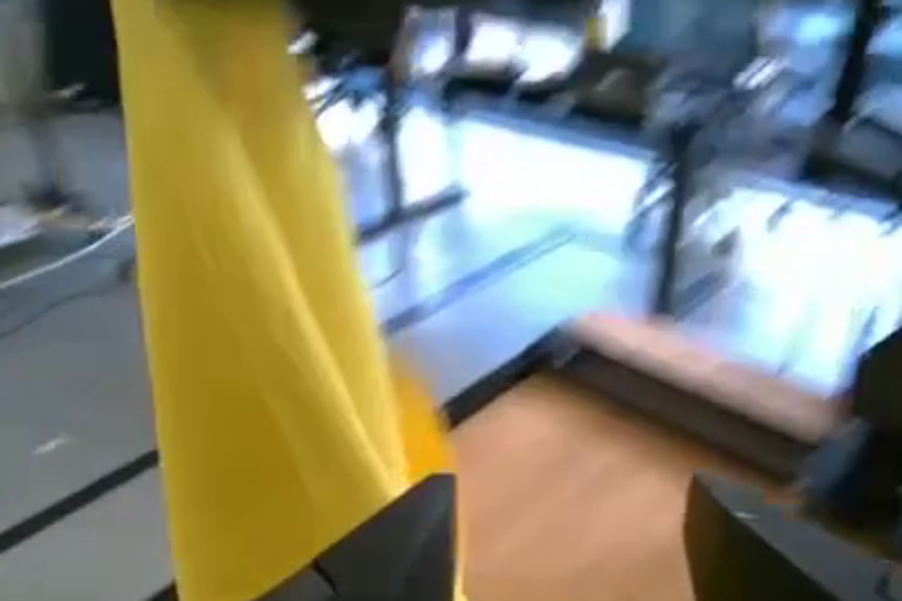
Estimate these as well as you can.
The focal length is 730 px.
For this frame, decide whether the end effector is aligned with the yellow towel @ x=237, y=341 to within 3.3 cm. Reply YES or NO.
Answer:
NO
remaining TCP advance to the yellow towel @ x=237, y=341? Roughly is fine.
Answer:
4 cm ahead.
